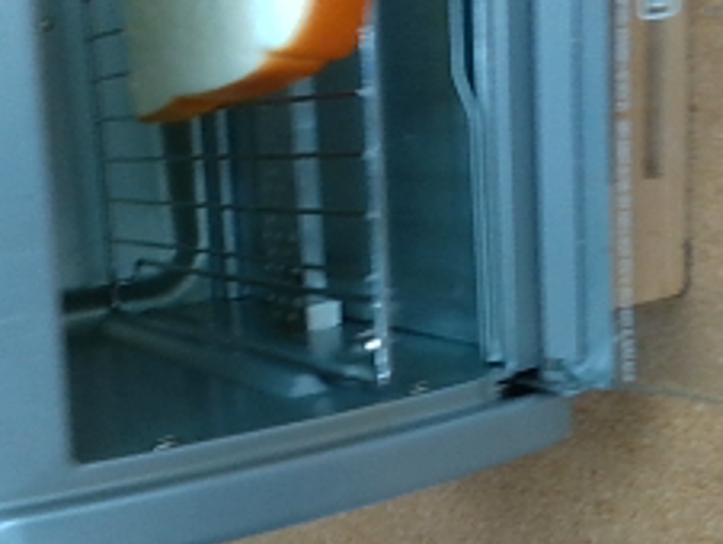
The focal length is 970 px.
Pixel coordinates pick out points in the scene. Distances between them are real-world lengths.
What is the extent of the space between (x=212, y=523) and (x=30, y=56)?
130 millimetres

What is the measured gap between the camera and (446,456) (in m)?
0.298

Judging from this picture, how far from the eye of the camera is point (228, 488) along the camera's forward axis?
0.267 m

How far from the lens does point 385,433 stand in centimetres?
28.9

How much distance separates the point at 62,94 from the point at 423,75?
0.202 meters

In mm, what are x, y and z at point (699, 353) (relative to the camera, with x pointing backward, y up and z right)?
(-360, -30, 123)

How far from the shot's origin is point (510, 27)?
0.303 m

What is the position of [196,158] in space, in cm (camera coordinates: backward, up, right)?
(-47.6, 5.6, -8.1)

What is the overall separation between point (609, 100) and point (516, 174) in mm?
36

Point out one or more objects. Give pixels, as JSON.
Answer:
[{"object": "rack", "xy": [283, 200]}]

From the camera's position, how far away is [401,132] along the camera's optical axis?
33.8 cm

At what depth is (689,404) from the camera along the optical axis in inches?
14.48

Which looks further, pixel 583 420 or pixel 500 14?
pixel 583 420

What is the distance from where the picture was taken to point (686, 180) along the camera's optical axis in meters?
0.351

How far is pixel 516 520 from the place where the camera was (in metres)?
0.454

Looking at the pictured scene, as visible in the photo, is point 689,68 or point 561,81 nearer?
point 561,81

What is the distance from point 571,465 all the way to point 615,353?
12.8 centimetres

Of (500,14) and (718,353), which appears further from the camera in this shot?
(718,353)
